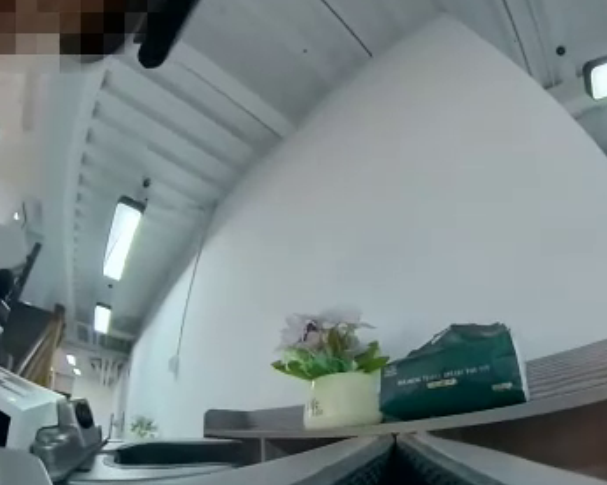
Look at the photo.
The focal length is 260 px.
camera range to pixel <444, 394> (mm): 208
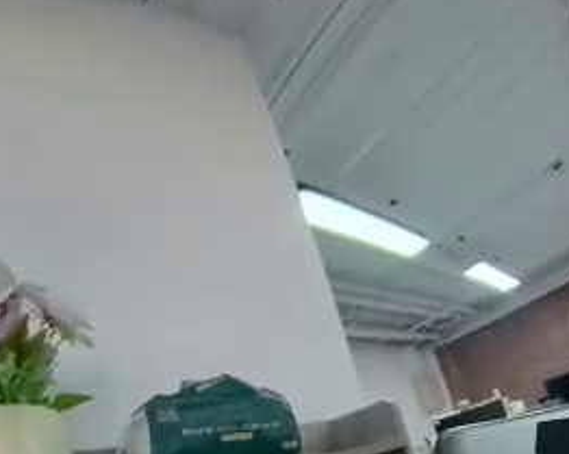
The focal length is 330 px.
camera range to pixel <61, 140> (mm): 565
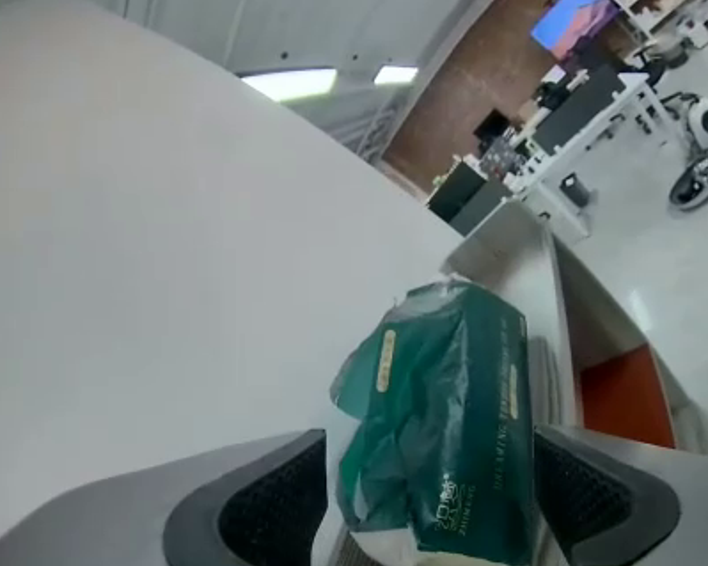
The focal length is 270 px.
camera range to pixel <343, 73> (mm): 2298
